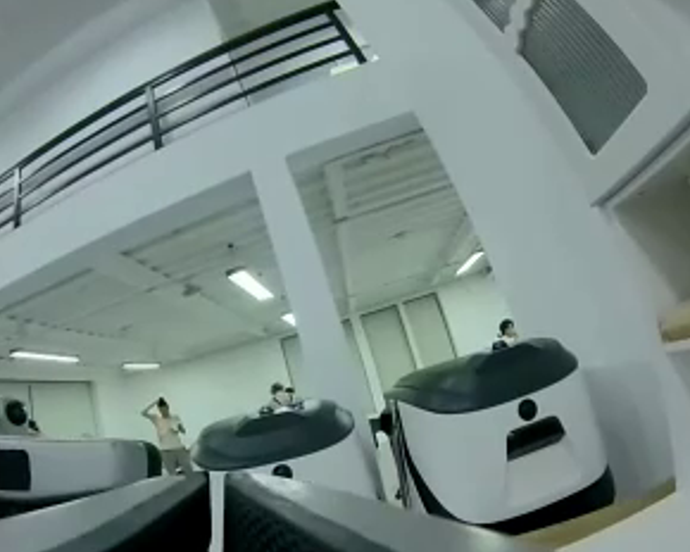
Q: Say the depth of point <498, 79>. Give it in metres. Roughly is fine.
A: 1.2 meters
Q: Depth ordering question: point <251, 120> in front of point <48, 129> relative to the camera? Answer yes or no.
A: Yes
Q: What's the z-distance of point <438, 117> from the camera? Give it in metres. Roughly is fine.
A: 1.8 meters
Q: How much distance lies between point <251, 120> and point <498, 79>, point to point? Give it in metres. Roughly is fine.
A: 1.4 meters
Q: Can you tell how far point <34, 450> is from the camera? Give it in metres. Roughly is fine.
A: 0.1 meters
